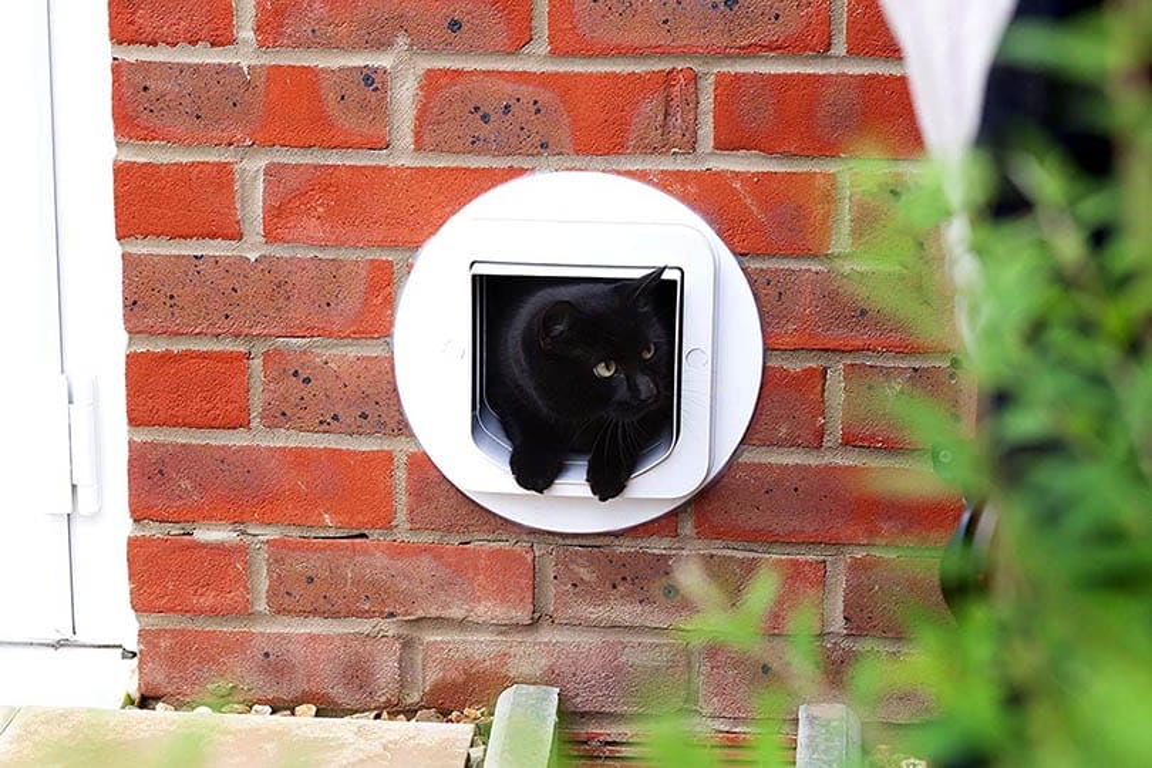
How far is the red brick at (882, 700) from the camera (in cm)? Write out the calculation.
Endpoints: (823, 642), (928, 713)
True size ≈ 10.0 cm
Size in the image = √((928 − 823)² + (713 − 642)²) = 127 px
Focal length ≈ 5180 px
Distance from the camera = focal length × true size / size in the image = 5180 × 10.0 / 127 = 407.9 cm
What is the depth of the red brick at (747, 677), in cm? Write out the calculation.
Endpoints: (700, 684), (785, 685)
True size ≈ 6.7 cm
Size in the image = √((785 − 700)² + (685 − 684)²) = 85 px
Distance from the camera = focal length × true size / size in the image = 5180 × 6.7 / 85 = 408.3 cm
